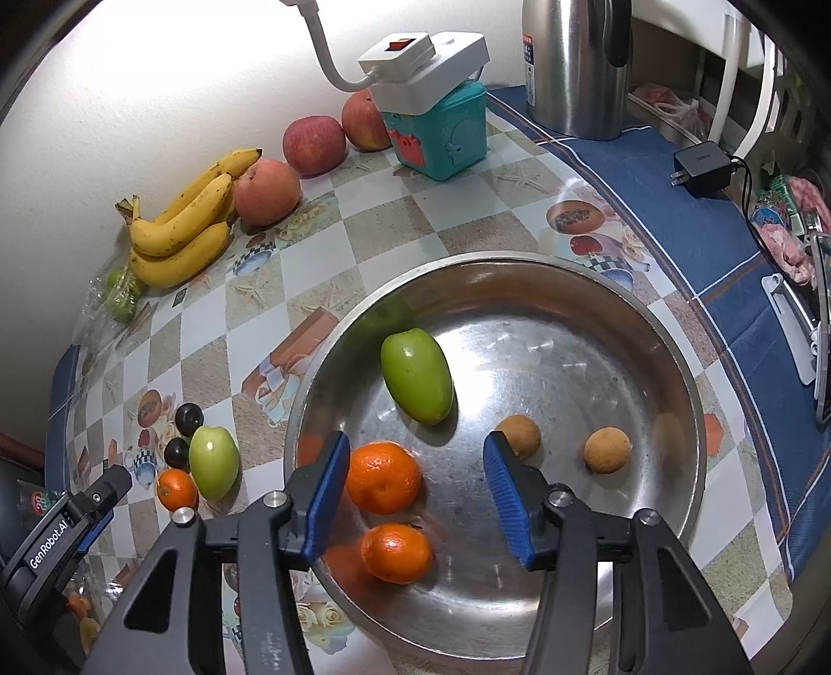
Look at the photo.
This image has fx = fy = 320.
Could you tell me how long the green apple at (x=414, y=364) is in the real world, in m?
Roughly 0.051 meters
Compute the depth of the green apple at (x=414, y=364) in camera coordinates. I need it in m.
Roughly 0.164 meters
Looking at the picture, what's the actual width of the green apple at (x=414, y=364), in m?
Roughly 0.034 meters
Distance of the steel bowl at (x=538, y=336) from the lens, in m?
Roughly 0.187 meters
